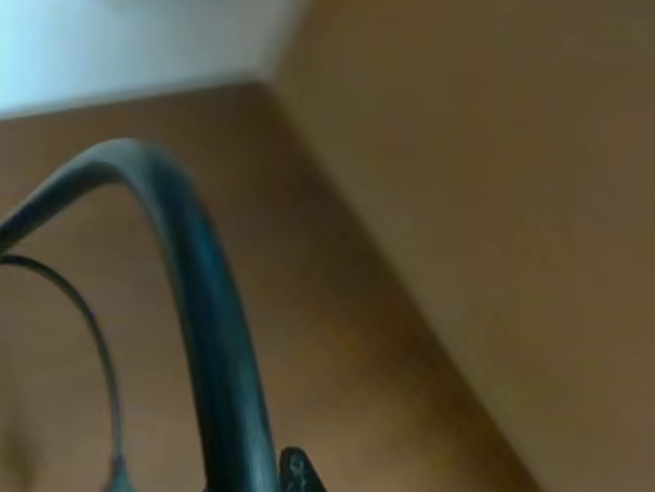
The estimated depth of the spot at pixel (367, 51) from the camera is 26.7 inches.
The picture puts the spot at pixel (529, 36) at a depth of 21.0 inches.
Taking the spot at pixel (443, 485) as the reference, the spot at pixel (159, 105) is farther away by 4.3 inches.
